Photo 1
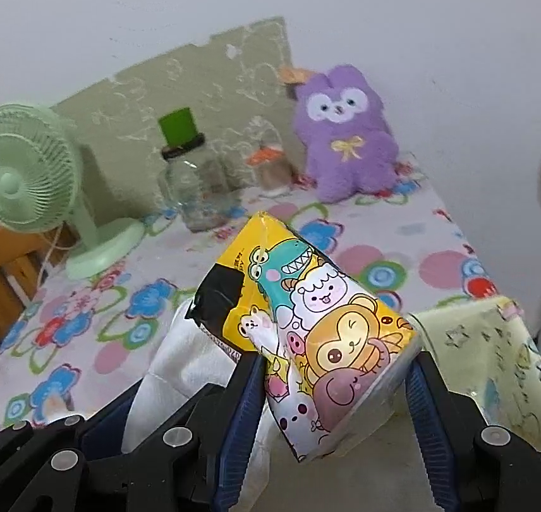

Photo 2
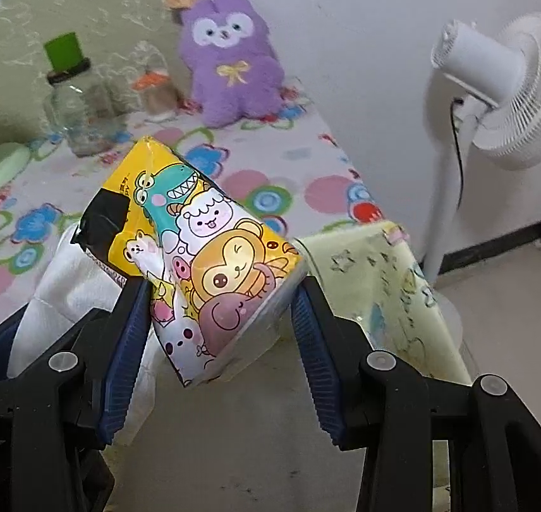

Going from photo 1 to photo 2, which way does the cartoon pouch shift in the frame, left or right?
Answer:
left
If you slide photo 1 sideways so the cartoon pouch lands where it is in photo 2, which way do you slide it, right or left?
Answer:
left
